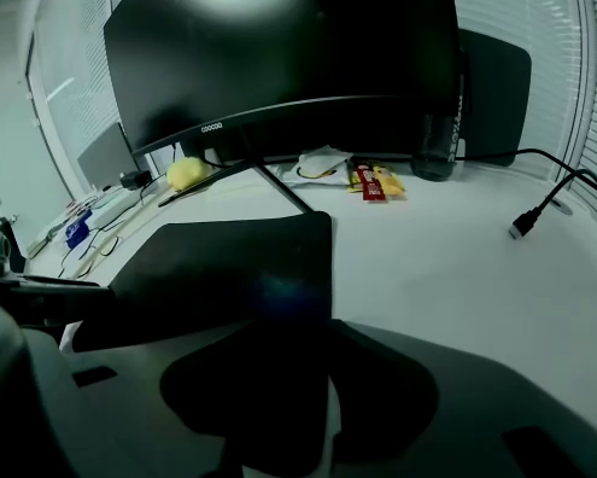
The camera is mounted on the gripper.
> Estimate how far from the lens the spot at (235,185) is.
I'd estimate 30.7 centimeters.
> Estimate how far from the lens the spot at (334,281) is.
I'd estimate 14.4 centimeters.
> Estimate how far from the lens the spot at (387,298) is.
I'd estimate 12.5 centimeters.
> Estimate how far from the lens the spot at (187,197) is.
I'd estimate 31.8 centimeters.
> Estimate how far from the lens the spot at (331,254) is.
I'd estimate 16.1 centimeters.
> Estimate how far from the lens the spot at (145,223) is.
I'd estimate 27.2 centimeters.
